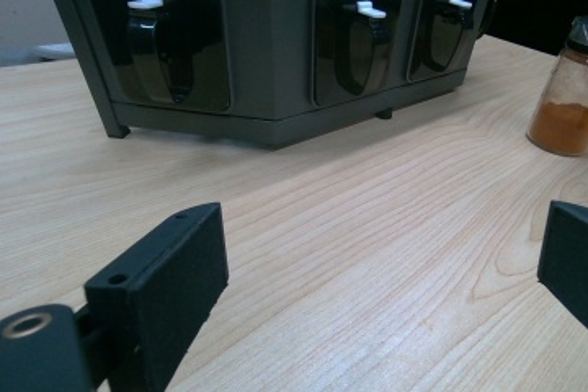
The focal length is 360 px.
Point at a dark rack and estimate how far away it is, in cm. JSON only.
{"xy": [267, 74], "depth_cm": 21.1}
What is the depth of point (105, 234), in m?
0.177
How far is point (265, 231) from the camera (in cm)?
18.9
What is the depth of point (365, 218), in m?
0.205
